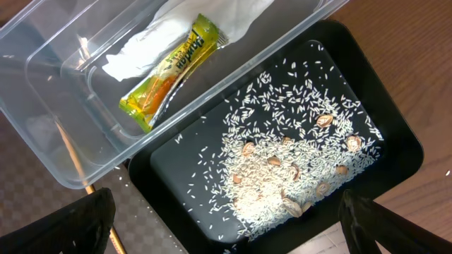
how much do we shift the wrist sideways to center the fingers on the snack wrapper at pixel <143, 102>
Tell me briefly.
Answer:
I'd say 8.9cm to the left.
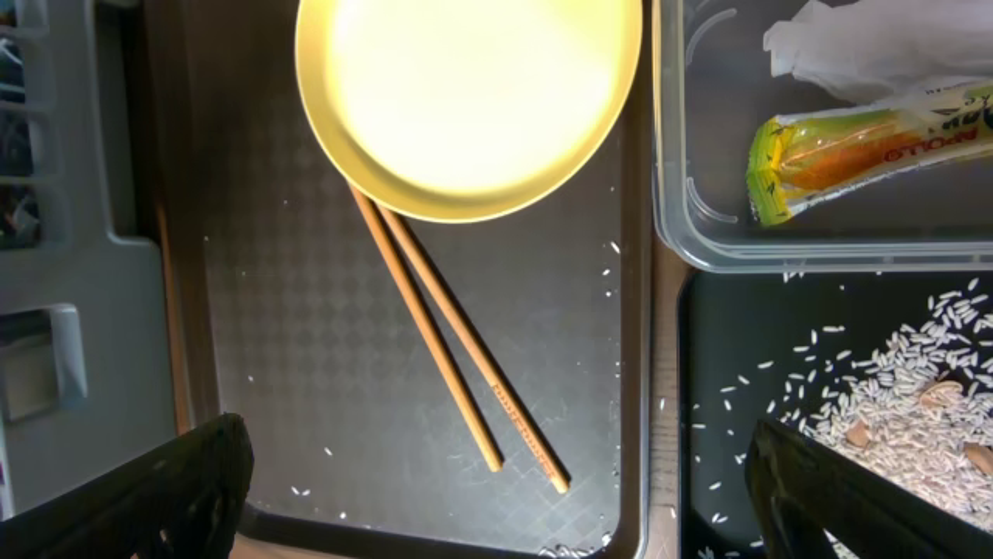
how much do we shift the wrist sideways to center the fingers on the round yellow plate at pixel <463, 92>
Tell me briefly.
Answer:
I'd say 1.7cm to the left.
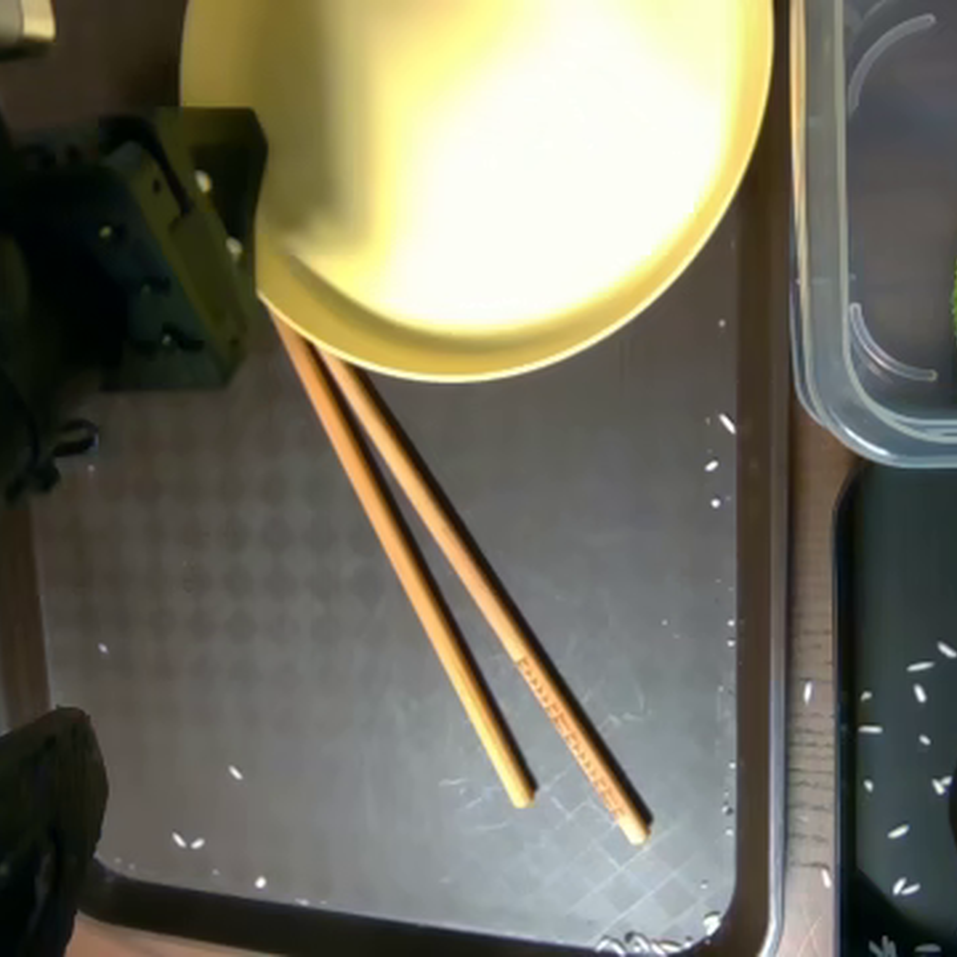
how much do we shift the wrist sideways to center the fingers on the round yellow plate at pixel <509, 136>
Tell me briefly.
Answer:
I'd say 0.4cm to the left.
